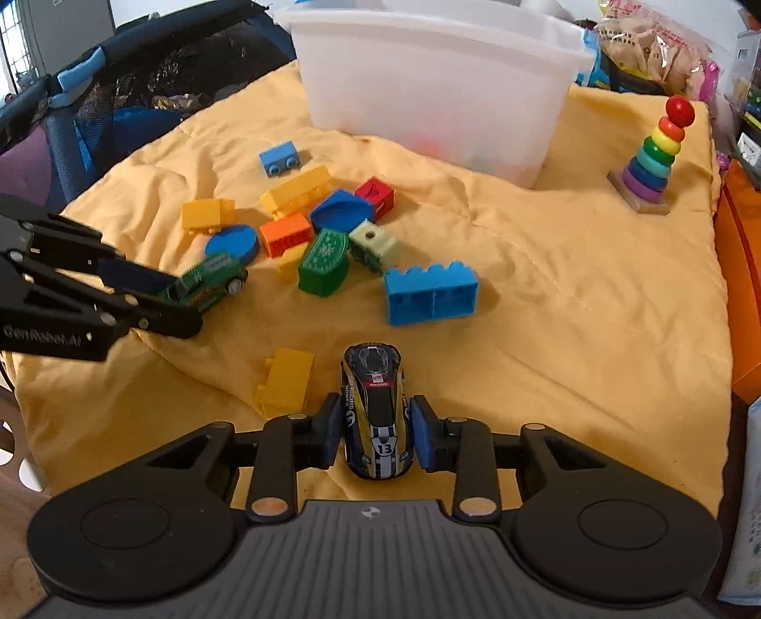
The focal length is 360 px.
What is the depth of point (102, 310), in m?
0.116
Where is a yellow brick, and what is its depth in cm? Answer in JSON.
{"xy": [285, 379], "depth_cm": 16.0}
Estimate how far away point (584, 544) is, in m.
0.043
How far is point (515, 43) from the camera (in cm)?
15.2
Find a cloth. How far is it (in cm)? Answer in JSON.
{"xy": [349, 314], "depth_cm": 19.0}
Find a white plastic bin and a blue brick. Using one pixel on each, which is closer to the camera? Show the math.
White plastic bin: pixel (438, 81), depth ~ 20.8 cm
Blue brick: pixel (431, 293), depth ~ 17.7 cm
Compare the depths: 17.7 < 20.8
Answer: blue brick
